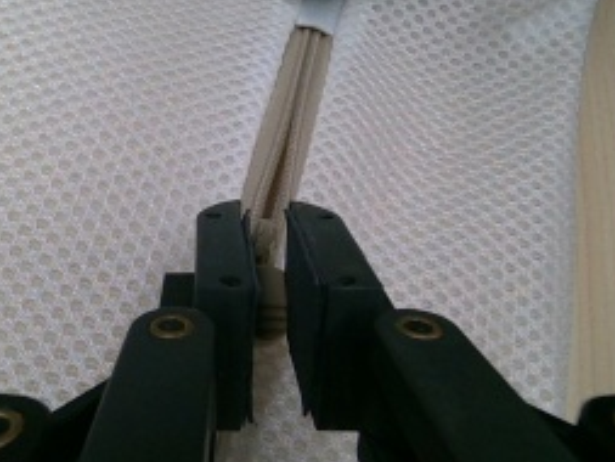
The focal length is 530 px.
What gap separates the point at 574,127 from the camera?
167 millimetres

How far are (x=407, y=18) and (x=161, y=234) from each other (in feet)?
0.329

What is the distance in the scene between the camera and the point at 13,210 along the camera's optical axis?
114 mm

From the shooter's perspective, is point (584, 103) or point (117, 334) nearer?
point (117, 334)

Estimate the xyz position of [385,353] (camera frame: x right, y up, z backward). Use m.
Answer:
(0.009, -0.015, -0.068)

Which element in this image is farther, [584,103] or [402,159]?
[584,103]

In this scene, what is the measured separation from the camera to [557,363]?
5.37 inches

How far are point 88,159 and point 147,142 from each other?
0.050ft

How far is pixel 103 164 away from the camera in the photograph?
124 mm

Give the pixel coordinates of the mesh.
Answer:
(15,139)

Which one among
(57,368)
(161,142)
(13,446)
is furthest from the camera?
(161,142)

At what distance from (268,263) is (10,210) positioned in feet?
0.203

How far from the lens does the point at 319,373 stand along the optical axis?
0.076m

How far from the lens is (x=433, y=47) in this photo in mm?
164

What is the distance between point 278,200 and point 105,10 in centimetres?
7.4

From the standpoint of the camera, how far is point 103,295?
11.2cm

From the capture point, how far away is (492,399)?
5.9 cm

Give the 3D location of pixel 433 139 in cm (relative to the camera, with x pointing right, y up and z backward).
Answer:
(3.4, 2.5, -15.4)
